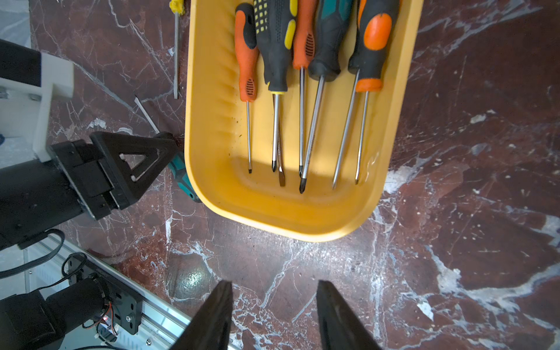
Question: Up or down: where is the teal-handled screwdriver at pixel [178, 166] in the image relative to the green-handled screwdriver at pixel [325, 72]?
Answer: down

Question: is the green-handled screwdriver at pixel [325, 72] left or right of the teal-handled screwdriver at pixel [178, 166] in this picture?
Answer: right

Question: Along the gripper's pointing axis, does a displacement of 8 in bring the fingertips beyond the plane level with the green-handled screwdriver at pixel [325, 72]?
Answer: yes

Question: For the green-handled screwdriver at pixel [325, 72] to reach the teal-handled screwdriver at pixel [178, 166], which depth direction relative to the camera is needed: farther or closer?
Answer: farther

